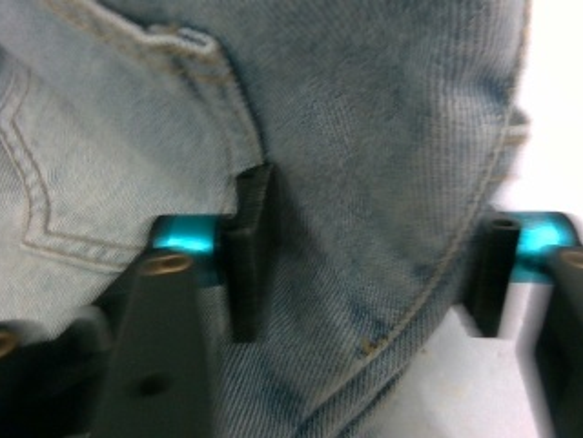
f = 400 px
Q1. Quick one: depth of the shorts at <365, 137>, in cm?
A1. approximately 9.4 cm

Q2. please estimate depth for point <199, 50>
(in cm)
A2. approximately 10.8 cm

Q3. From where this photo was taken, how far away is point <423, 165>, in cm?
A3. approximately 8.5 cm

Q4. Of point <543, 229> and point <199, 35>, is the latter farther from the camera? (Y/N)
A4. Y

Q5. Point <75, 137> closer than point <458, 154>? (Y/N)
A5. N

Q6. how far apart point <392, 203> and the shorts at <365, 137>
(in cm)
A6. approximately 1.7 cm

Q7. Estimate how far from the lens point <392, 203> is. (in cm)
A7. approximately 9.2 cm

